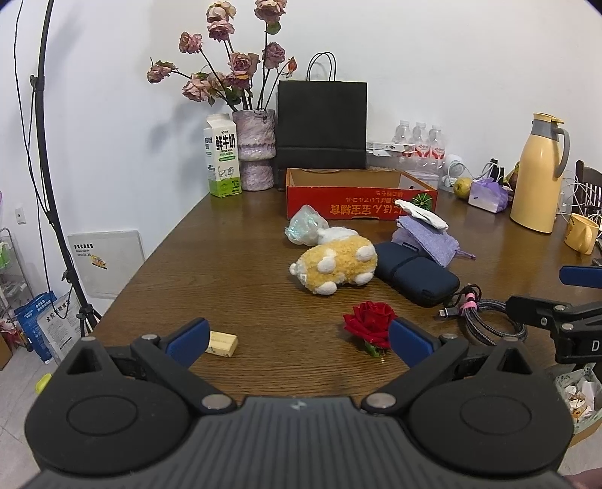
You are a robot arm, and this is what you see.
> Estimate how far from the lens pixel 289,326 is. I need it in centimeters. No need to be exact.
29
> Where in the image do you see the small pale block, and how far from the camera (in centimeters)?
222,342, 25 cm
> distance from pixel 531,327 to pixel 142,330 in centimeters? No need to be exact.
47
